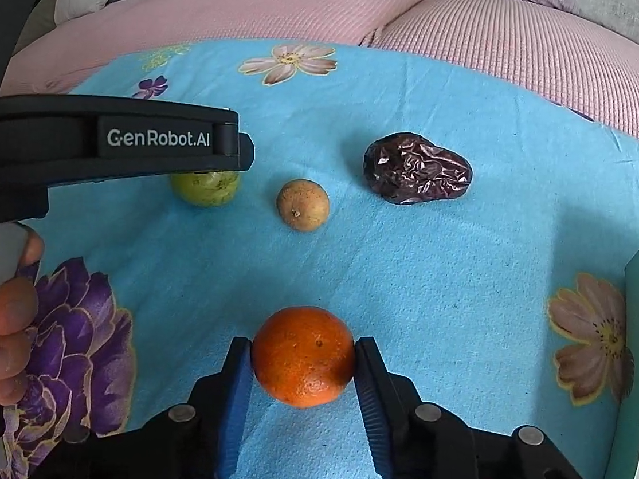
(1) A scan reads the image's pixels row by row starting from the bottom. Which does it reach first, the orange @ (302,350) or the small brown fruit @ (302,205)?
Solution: the orange
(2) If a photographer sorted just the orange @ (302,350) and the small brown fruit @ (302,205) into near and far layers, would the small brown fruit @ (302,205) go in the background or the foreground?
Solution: the background
